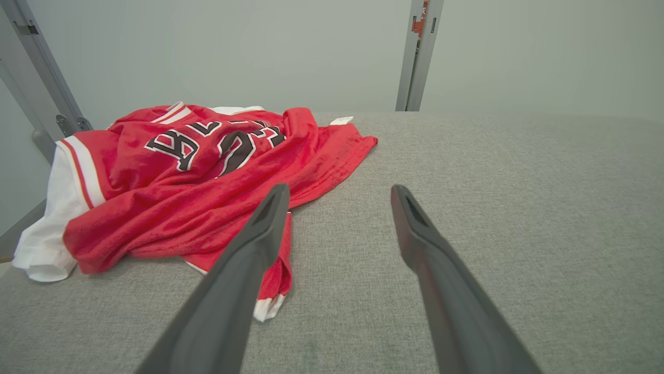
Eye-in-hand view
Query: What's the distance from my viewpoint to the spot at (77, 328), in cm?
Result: 16.6
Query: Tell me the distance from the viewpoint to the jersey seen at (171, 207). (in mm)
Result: 210
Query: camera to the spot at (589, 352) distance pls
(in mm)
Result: 157
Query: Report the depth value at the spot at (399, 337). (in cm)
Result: 16.6
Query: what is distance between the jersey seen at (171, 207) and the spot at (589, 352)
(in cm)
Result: 32.5
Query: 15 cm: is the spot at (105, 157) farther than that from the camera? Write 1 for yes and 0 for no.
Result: 1
